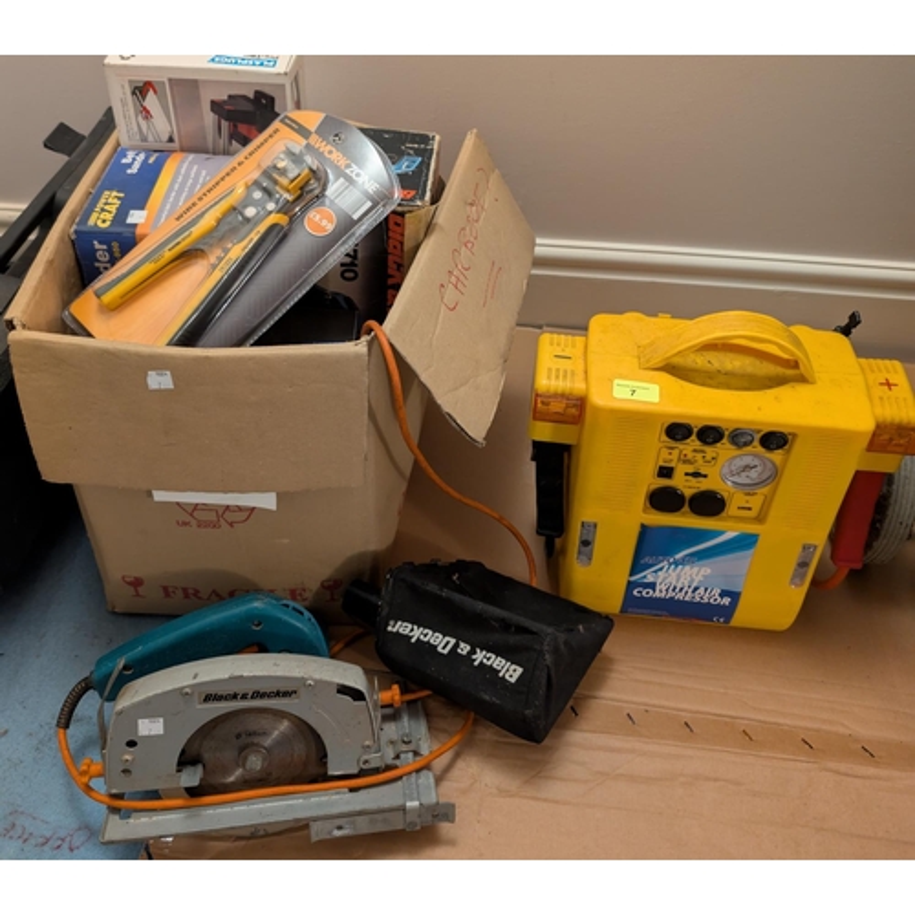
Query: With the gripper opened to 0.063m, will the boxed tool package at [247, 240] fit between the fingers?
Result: No.
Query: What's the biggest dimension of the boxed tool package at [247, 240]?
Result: Approximately 0.28m.
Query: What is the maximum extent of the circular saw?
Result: Approximately 0.29m.
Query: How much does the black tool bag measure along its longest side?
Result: Approximately 0.21m.
